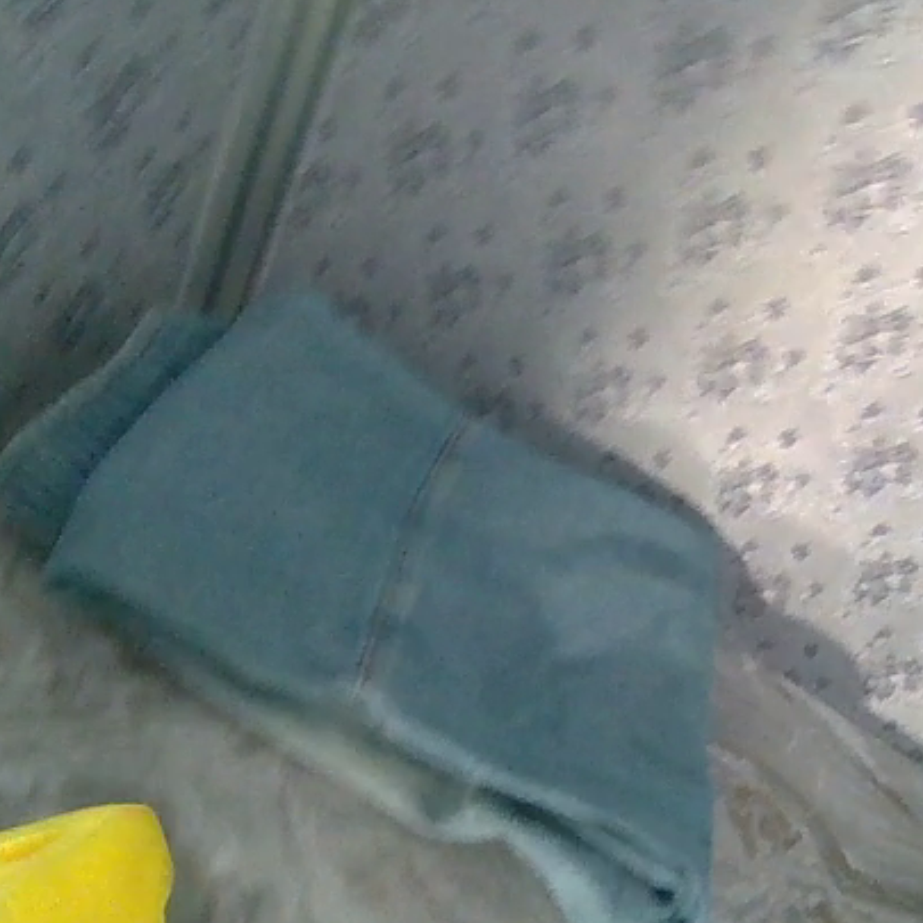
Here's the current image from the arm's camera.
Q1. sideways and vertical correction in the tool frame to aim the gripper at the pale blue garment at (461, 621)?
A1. The sideways and vertical offset from the gripper's axis to the pale blue garment at (461, 621) is 2.9 inches left and 7.2 inches down.

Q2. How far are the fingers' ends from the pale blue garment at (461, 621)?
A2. The fingertips are 15.0 inches from the pale blue garment at (461, 621).

